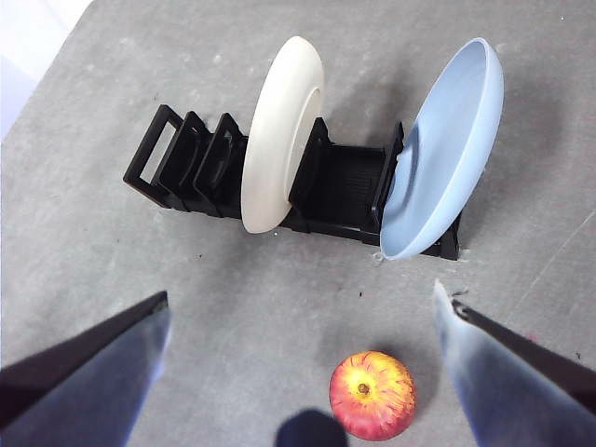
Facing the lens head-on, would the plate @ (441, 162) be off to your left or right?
left

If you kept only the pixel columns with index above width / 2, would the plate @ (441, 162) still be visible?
yes

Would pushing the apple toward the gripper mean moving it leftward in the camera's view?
yes

